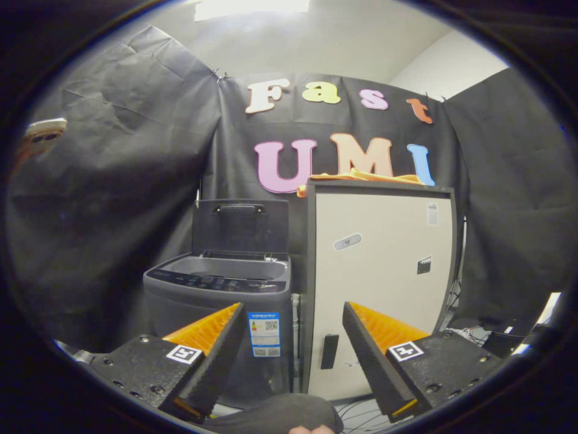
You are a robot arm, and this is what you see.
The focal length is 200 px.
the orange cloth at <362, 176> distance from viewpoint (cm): 37.5
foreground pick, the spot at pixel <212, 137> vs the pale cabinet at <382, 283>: pale cabinet at <382, 283>
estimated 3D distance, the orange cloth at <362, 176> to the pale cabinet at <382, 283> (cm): 25.7
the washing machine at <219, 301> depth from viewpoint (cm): 33.0
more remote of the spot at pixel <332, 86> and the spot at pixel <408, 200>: spot at pixel <332, 86>
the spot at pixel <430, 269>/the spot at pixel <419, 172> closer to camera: spot at pixel <430, 269>
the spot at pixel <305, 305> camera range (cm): 35.8
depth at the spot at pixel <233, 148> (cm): 88.3
